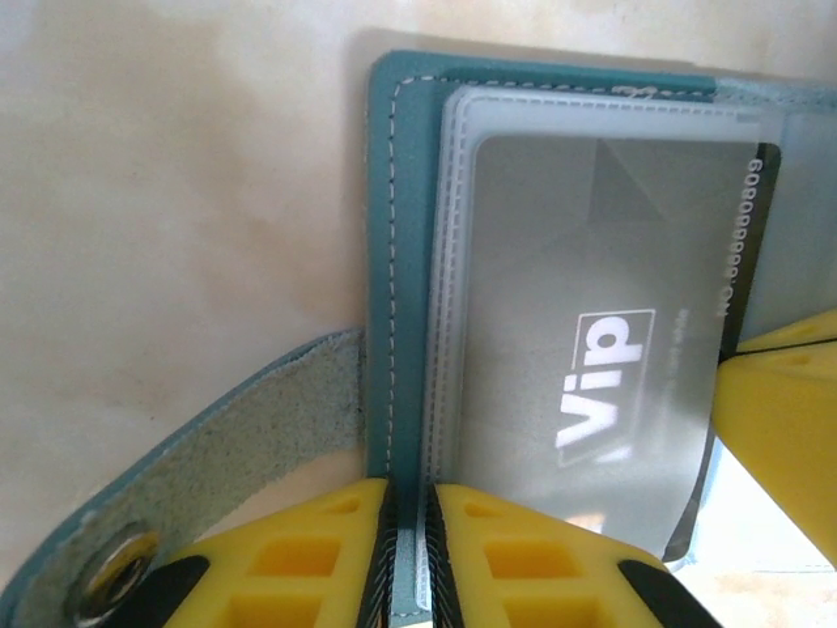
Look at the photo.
- Which side should I shove the metal snap from, left or right, so it slides out of the frame across the closer side edge?
- right
- To stretch a string straight from the camera to one object, which needs the longer string, the metal snap or the grey credit card at (x=615, y=247)?
- the grey credit card
- Reading across the image the way English is read, which one comes earlier, the metal snap or the grey credit card at (x=615, y=247)?
- the metal snap
- Should the photographer's focus distance for the metal snap be set farther or nearer compared with that for the grey credit card at (x=615, y=247)?
- nearer
